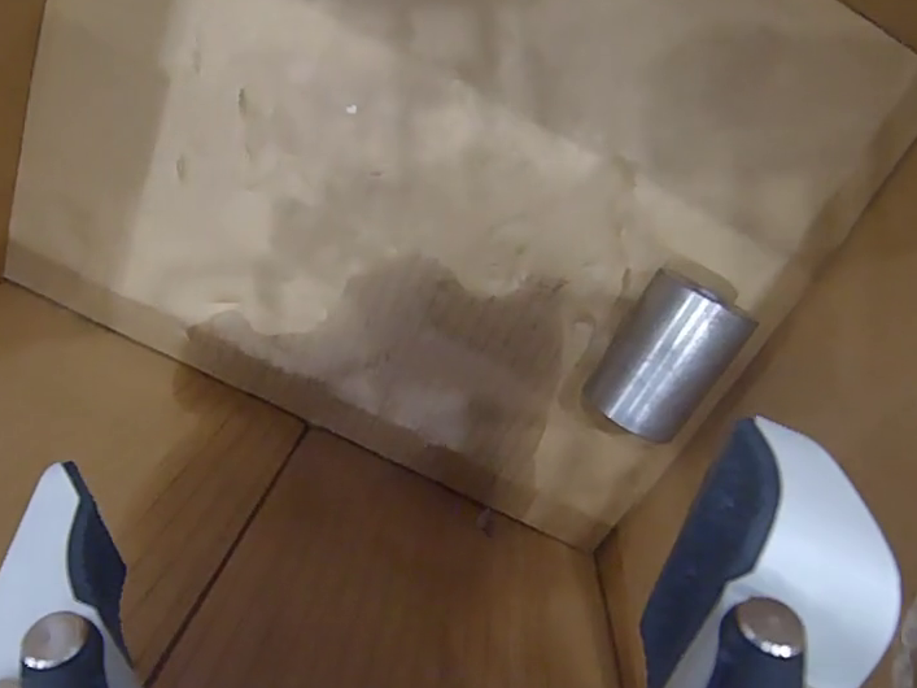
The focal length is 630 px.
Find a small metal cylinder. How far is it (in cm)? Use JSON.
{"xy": [669, 353], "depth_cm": 22.3}
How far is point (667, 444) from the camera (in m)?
0.264
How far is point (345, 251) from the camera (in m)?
0.247
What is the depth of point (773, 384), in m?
0.220
